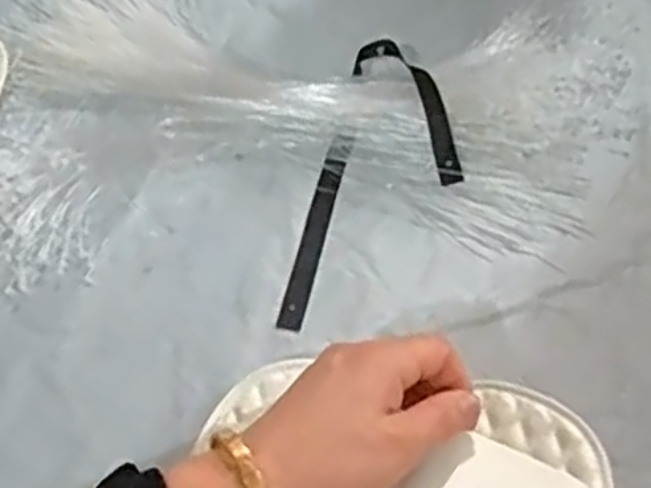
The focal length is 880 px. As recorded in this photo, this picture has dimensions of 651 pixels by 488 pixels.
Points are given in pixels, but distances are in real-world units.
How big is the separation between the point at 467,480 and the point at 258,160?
10.83 inches

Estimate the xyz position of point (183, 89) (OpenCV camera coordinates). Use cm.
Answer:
(-10.2, -11.2, 63.4)

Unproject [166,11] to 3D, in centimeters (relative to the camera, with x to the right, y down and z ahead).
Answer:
(-12.7, -18.5, 69.7)

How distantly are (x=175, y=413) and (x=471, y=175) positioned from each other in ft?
0.78

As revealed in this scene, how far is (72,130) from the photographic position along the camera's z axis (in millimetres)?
623

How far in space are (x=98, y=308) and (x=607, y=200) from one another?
32.8cm

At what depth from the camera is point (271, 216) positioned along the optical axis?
1.879 ft

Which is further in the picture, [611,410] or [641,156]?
[641,156]

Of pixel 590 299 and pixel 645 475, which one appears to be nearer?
pixel 645 475

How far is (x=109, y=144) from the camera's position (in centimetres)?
61.2

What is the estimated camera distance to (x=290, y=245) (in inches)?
21.96

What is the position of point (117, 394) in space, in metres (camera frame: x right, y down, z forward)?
(-0.118, 0.085, 0.507)

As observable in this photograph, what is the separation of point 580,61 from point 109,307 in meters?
0.35

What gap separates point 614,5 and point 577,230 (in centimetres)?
21.5

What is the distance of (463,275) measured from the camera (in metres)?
0.53

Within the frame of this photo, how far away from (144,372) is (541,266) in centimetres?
24.4

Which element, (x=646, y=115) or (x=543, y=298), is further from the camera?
(x=646, y=115)

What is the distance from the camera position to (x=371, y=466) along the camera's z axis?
377 mm

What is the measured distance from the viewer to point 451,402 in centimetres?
41.2

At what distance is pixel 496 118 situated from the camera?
586 millimetres

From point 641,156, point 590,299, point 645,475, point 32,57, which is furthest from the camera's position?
point 32,57

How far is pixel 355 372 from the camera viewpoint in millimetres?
387

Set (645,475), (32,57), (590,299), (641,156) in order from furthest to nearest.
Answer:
1. (32,57)
2. (641,156)
3. (590,299)
4. (645,475)
